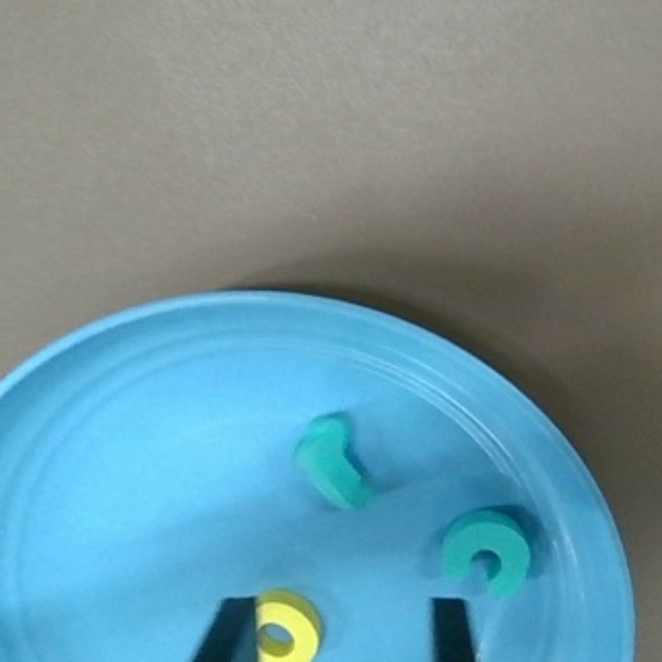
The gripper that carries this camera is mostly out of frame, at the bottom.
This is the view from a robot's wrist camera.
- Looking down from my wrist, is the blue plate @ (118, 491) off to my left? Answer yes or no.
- Yes.
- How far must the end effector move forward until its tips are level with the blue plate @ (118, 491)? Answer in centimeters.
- 6.4 cm.
